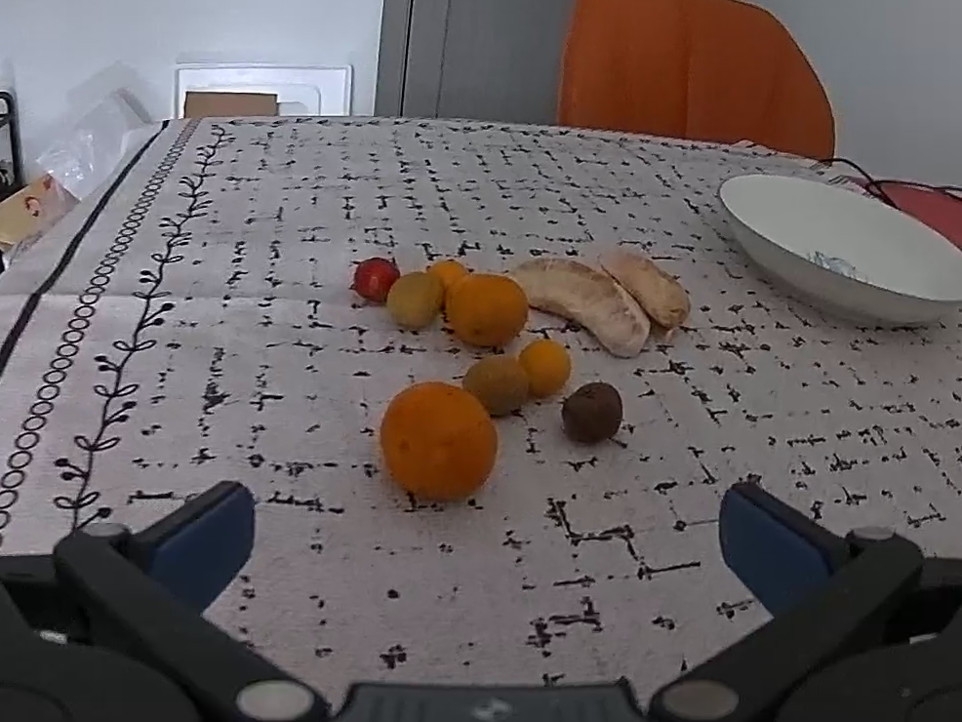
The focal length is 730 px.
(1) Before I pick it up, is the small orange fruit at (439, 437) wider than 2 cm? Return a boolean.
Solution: True
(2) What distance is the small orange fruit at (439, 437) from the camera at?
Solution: Approximately 24.4 cm
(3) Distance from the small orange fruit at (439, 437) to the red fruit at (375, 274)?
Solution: Approximately 14.1 cm
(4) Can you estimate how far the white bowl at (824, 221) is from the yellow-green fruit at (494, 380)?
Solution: Approximately 36.8 cm
